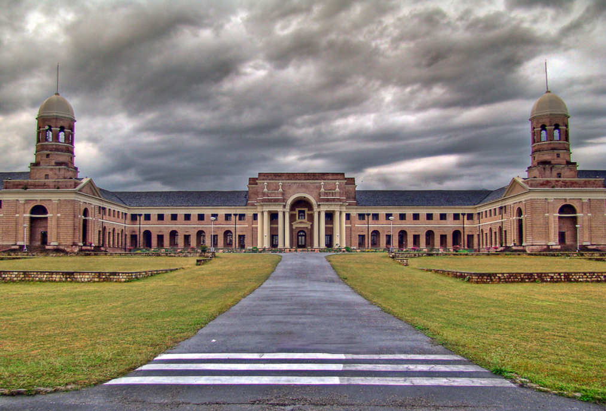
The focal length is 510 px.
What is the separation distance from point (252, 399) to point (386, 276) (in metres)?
23.5

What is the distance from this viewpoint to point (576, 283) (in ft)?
86.0

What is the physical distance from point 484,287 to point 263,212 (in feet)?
184

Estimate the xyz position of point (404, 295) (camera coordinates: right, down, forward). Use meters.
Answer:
(4.10, 3.62, 20.41)

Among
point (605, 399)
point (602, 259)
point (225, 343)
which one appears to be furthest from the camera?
point (602, 259)

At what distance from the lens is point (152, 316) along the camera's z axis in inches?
545

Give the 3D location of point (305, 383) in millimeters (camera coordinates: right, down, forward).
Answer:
(42, 2521, 7152)

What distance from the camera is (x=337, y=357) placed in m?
8.80

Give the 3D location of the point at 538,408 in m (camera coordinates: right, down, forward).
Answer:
(2.90, 2.50, 6.22)

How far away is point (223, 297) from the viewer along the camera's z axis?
18938 millimetres

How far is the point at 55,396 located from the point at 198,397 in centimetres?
192

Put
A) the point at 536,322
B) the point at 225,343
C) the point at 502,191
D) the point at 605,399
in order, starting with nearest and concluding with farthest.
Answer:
the point at 605,399 → the point at 225,343 → the point at 536,322 → the point at 502,191

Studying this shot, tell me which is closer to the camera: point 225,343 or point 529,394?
point 529,394

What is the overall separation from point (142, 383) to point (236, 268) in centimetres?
2731

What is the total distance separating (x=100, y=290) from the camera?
21.9 m

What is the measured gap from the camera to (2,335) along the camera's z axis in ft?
36.5

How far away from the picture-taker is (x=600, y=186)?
61.3 metres

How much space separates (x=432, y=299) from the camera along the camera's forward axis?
19.0 metres

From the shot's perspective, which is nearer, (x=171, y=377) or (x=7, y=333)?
(x=171, y=377)

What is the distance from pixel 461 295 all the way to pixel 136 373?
1543 centimetres

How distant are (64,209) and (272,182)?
3066cm

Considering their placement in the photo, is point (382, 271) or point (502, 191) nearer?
point (382, 271)

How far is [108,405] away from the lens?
6301 millimetres
